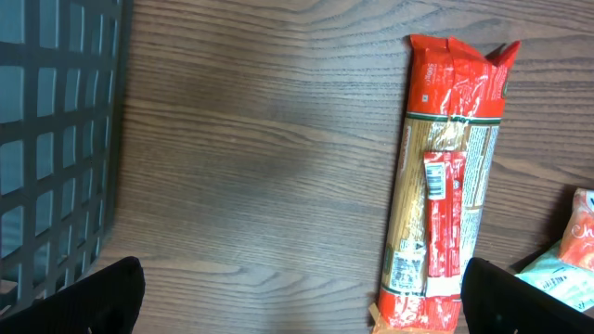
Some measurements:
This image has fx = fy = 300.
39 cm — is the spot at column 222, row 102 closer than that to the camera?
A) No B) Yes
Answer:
B
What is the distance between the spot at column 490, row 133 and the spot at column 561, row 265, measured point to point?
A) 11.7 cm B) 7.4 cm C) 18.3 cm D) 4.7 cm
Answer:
C
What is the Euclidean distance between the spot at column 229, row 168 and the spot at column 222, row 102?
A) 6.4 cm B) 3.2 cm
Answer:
A
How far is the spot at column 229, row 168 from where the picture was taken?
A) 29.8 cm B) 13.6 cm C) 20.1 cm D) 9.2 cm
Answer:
A
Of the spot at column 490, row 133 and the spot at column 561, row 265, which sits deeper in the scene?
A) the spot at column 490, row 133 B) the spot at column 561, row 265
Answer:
B
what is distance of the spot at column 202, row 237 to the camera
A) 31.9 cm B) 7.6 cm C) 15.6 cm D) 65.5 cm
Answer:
A
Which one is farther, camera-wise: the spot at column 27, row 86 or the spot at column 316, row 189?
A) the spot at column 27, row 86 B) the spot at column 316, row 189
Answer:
B
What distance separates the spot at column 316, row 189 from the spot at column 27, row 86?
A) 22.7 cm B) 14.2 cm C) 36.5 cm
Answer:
A
